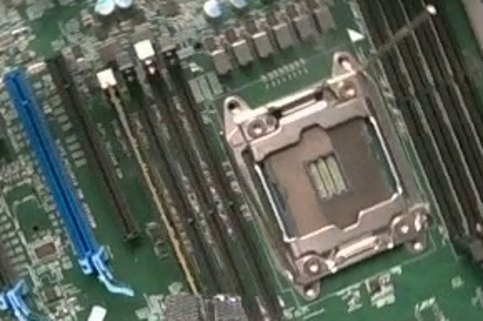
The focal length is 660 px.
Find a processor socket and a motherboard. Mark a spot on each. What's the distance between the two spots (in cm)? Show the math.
Processor socket: at (325, 172), depth ≈ 30.8 cm
Motherboard: at (234, 97), depth ≈ 30.5 cm
Offset in the image plane ≈ 5.6 cm
Depth offset = 30.8 - 30.5 = 0.3 cm
Distance = sqrt(offset in the image plane^2 + depth offset^2) = sqrt(5.6^2 + 0.3^2) = 5.6 cm
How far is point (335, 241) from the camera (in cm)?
30.3
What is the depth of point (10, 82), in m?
0.294
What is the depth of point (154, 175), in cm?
30.5
